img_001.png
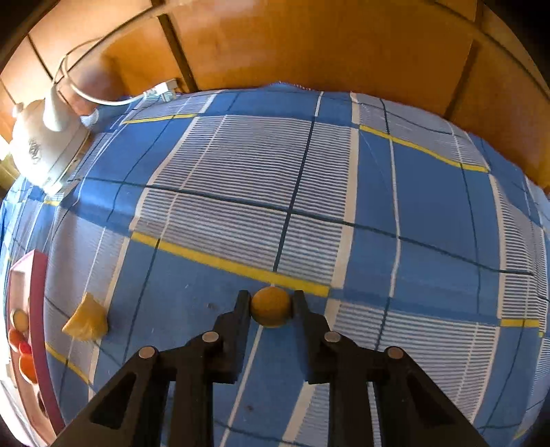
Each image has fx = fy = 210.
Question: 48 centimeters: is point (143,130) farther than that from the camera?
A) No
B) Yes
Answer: A

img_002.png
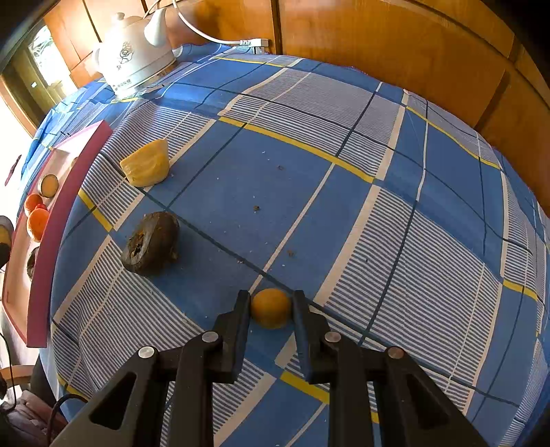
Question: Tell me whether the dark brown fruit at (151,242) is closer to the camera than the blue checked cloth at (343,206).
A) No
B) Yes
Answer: B

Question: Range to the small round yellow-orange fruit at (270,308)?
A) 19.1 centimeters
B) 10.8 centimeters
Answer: B

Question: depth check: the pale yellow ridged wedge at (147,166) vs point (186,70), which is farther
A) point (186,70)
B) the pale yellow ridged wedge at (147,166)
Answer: A

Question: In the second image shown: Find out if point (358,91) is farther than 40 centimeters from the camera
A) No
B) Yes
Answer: A

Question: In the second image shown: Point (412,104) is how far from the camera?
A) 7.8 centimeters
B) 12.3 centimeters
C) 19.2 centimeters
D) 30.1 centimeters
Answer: C

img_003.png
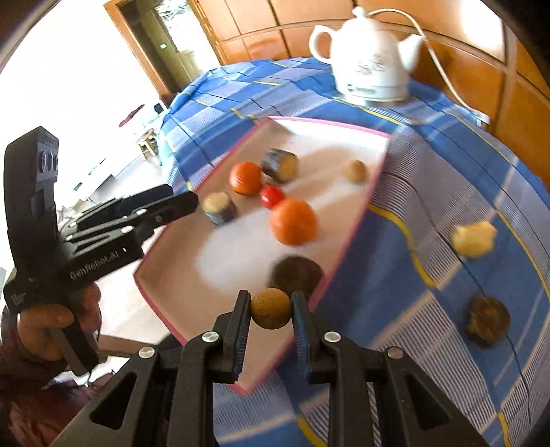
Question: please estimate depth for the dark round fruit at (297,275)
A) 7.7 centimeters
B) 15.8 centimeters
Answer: B

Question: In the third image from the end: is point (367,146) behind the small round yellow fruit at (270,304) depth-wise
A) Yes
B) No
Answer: A

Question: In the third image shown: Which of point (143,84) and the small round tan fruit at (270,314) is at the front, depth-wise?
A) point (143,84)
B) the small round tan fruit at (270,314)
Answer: B

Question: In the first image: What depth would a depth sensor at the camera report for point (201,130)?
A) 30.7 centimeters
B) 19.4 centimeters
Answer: B

